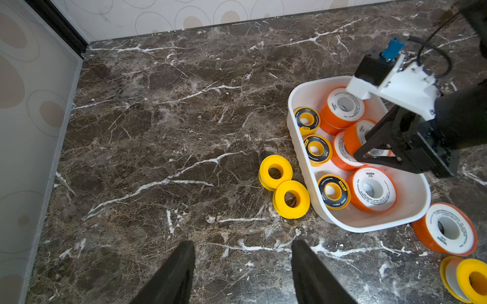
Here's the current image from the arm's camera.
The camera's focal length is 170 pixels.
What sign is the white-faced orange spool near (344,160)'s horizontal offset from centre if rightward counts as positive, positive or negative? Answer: Positive.
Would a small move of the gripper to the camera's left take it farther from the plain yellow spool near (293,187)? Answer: Yes.
